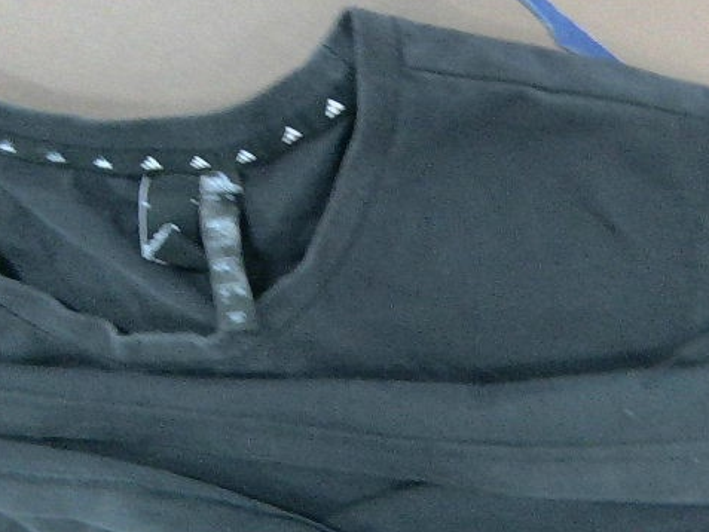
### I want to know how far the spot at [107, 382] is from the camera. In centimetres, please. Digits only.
28.3

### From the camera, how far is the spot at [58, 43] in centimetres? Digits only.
27.0

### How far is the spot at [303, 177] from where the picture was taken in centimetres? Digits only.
25.9

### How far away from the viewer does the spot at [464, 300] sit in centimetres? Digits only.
26.5

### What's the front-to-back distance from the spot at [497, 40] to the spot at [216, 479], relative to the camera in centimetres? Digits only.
3.9

